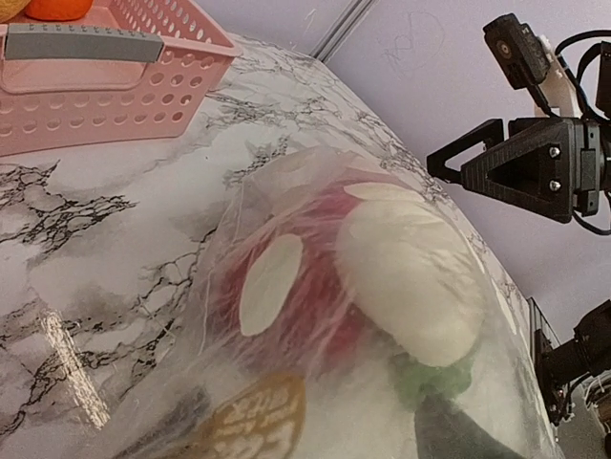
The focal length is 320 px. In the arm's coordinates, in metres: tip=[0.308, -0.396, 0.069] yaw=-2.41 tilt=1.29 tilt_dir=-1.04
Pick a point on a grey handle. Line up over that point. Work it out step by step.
Grey handle: at (119, 42)
Spot straight below the gripper: (237, 429)
Gap right in the image ~ -0.125 m
Gap up in the image ~ 0.116 m
Image right, in the arm's axes = (cos(yaw), sin(yaw)) = (cos(-2.41), sin(-2.41)) = (-0.744, -0.668)
Image up, in the arm's axes = (-sin(yaw), cos(yaw)) = (0.668, -0.744)
Move = gap right * image right + gap up * image up = -0.125 * (-0.744, -0.668) + 0.116 * (0.668, -0.744) = (0.170, -0.003) m
Target = tip + move = (0.308, -0.396) + (0.170, -0.003) = (0.478, -0.399) m
Distance to move = sqrt(0.170**2 + (-0.003)**2) = 0.170 m
Lined up to begin with (within 0.02 m)? 0.170 >= 0.02, so no
